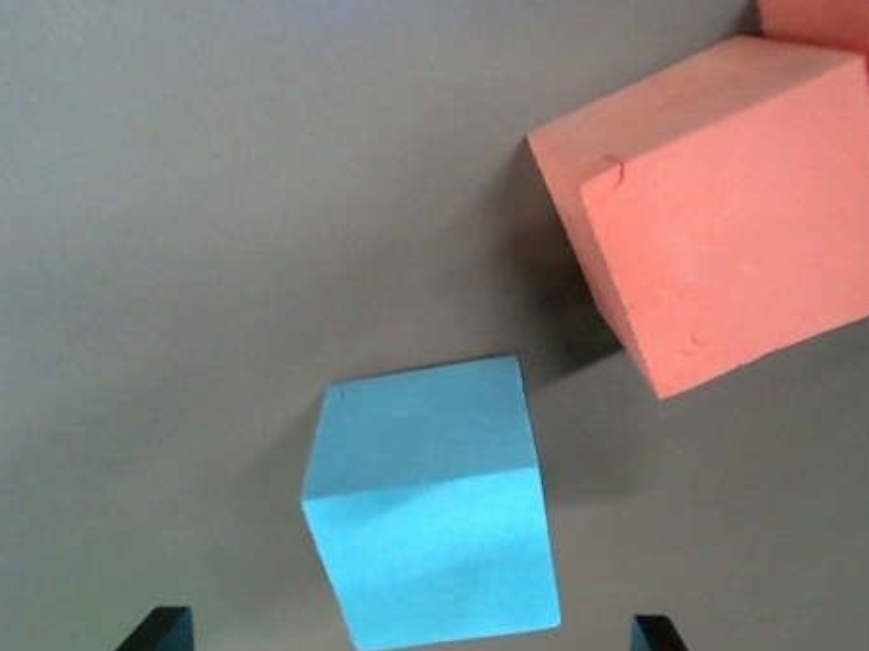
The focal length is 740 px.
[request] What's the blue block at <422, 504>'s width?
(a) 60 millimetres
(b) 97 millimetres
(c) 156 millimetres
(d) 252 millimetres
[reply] a
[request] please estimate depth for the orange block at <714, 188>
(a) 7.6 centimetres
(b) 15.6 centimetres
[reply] b
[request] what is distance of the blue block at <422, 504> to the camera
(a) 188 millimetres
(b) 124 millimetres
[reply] a
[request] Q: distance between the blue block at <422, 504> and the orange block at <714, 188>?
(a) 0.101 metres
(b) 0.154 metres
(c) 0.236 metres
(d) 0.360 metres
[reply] a
